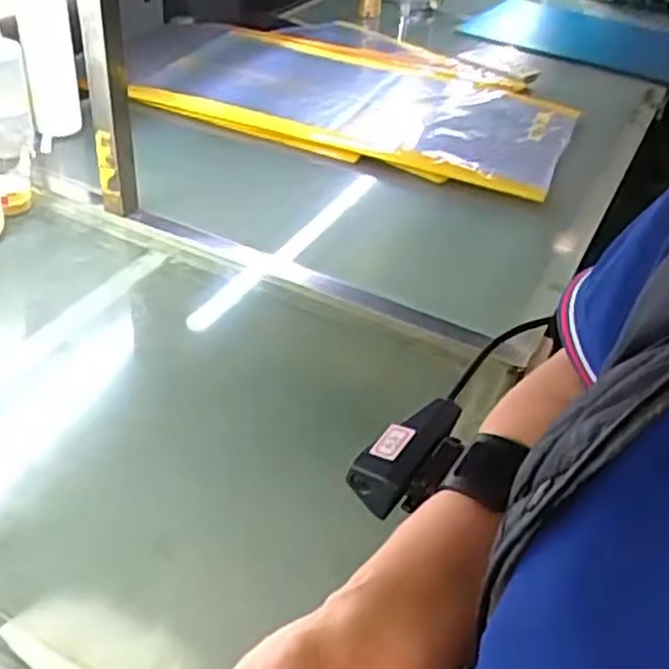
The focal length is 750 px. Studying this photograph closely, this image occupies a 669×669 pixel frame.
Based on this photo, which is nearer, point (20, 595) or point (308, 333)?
point (20, 595)

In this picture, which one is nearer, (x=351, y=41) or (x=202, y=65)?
(x=202, y=65)

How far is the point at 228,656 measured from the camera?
19.63 inches

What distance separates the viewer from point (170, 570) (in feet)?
1.781

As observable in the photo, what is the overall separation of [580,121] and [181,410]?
957 mm

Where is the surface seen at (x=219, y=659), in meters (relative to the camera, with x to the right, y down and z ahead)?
(-0.076, 0.215, 0.496)

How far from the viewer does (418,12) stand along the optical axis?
1.697 m

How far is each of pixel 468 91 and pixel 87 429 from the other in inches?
39.51

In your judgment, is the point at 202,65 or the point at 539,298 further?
the point at 202,65

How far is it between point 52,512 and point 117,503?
0.047 metres

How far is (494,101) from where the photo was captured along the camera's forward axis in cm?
130.2

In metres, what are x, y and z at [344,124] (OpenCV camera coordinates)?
(0.015, -0.323, 1.159)

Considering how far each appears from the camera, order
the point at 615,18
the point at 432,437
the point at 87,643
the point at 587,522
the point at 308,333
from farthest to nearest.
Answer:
the point at 615,18 > the point at 308,333 > the point at 87,643 > the point at 432,437 > the point at 587,522

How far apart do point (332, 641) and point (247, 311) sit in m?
0.528

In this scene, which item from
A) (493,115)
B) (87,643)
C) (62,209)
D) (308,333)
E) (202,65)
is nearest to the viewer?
(87,643)

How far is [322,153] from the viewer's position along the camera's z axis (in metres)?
1.144

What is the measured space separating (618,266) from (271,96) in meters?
1.015

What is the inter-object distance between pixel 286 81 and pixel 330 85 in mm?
78

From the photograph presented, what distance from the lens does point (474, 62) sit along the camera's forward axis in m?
1.497

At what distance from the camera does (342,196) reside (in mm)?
1482

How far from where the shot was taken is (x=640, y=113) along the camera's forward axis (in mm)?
1365

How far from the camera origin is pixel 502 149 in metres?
1.161

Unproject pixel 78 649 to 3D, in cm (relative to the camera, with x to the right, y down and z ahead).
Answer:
(-16.8, 20.7, 49.0)
